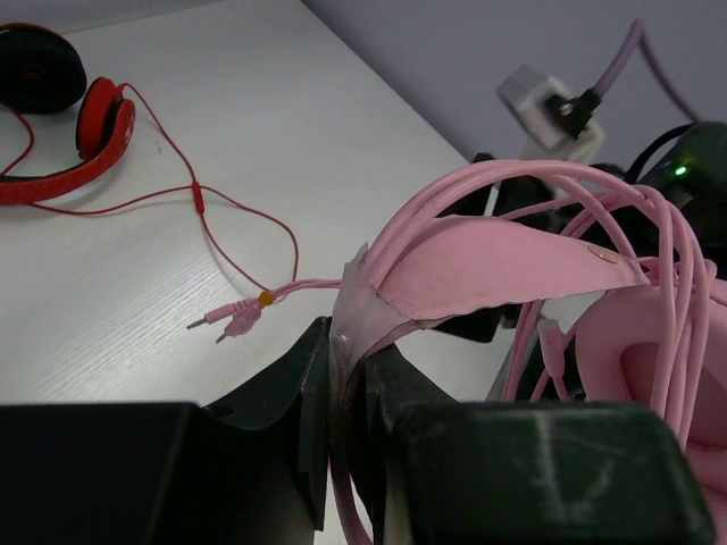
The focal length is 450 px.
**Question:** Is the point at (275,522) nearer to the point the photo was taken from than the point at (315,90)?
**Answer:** yes

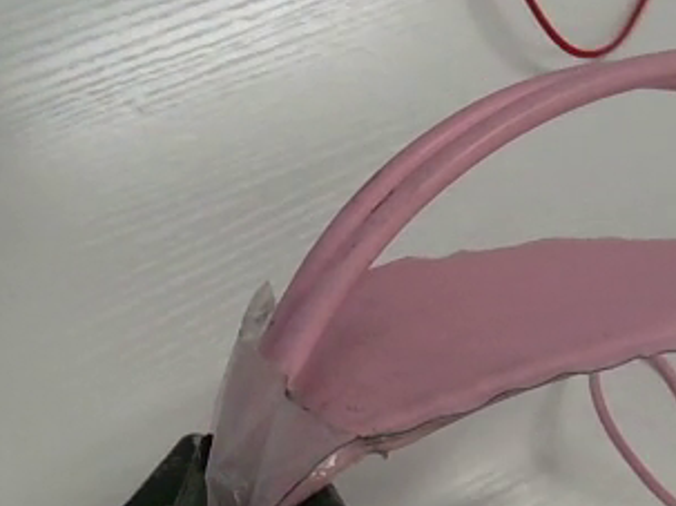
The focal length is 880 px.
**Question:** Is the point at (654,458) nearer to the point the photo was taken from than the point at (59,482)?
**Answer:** no

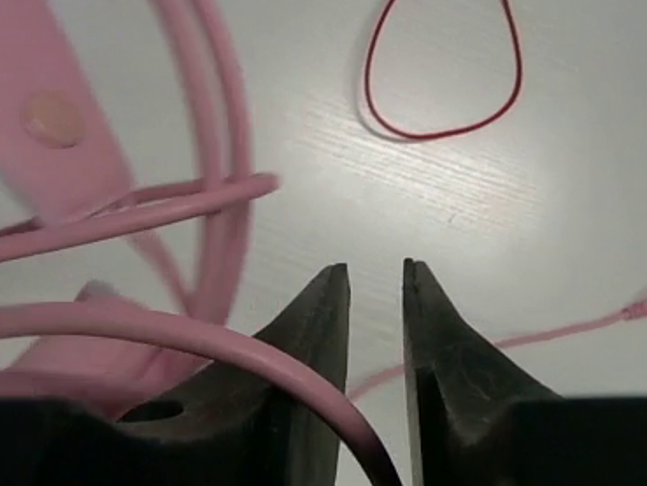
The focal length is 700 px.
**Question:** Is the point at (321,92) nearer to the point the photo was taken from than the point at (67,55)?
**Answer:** no

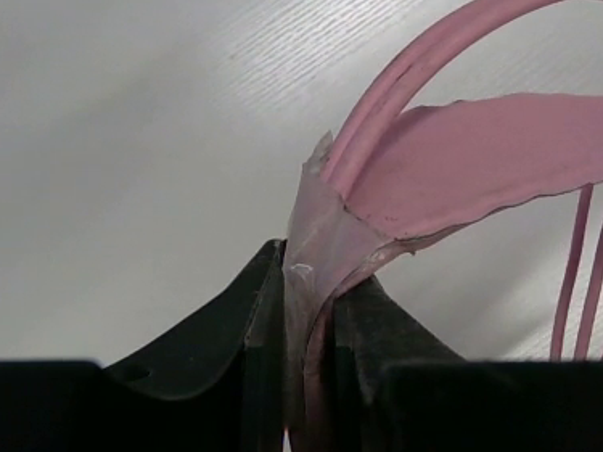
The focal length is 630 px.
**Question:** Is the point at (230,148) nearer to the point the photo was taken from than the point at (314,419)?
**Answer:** no

